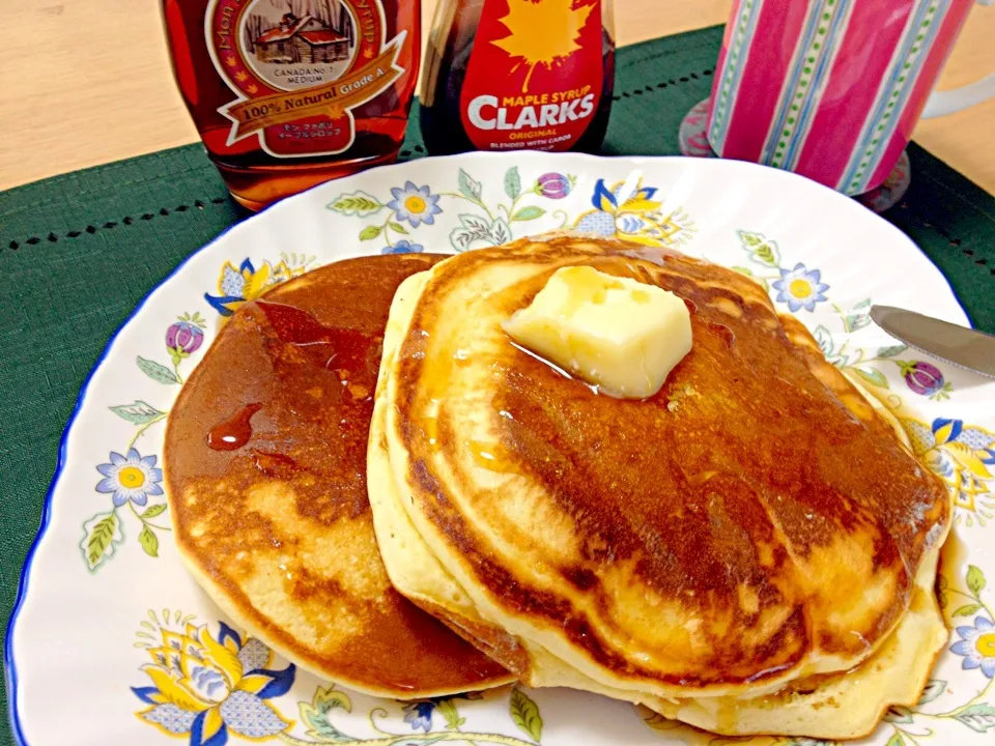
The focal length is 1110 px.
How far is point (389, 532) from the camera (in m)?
0.243
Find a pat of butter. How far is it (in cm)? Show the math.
Pixel: (605, 331)
Endpoints: (516, 312), (688, 349)
Apparent span = √((688 - 516)² + (349 - 312)²) = 176 px
Physical span ≈ 4.0 cm
Depth = focal length · physical span / apparent span = 1110 · 4.0 / 176 = 25.2 cm
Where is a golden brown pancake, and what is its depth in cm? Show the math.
Pixel: (648, 490)
Endpoints: (382, 395), (934, 614)
Apparent span = √((934 - 382)² + (614 - 395)²) = 594 px
Physical span ≈ 13.1 cm
Depth = focal length · physical span / apparent span = 1110 · 13.1 / 594 = 24.5 cm
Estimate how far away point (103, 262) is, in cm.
33.5
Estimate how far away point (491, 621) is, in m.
0.237
